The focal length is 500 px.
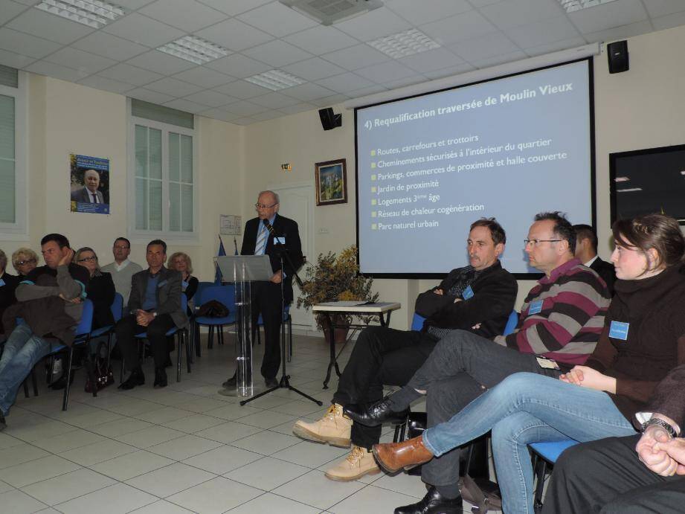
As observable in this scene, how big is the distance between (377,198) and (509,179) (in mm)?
1552

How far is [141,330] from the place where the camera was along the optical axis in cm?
434

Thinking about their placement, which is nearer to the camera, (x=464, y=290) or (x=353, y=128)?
(x=464, y=290)

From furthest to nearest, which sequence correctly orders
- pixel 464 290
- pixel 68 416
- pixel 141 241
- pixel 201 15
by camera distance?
1. pixel 141 241
2. pixel 201 15
3. pixel 68 416
4. pixel 464 290

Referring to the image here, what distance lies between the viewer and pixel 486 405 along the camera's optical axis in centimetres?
165

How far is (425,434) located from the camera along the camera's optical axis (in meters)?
1.82

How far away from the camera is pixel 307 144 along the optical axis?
23.2ft

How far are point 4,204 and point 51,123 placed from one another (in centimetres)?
104

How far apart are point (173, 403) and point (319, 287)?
9.00ft

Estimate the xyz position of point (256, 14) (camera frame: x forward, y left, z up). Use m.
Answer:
(4.32, 0.74, 2.09)

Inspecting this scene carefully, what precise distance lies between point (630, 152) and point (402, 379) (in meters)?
3.65

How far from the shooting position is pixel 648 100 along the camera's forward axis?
463 centimetres

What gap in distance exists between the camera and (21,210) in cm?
543

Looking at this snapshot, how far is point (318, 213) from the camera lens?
6980 mm

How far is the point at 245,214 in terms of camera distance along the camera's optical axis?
7805mm

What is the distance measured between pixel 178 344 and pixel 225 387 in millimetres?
692

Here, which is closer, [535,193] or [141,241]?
[535,193]

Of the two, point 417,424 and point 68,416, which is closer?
point 417,424

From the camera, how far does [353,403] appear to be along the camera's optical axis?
2283mm

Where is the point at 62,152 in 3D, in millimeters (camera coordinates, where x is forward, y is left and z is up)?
(5703, 3189, 1196)

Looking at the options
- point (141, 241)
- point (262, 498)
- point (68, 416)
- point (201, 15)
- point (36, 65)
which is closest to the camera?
point (262, 498)

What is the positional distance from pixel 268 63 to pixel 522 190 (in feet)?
9.74

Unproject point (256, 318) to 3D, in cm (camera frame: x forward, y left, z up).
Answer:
(416, 72, -51)
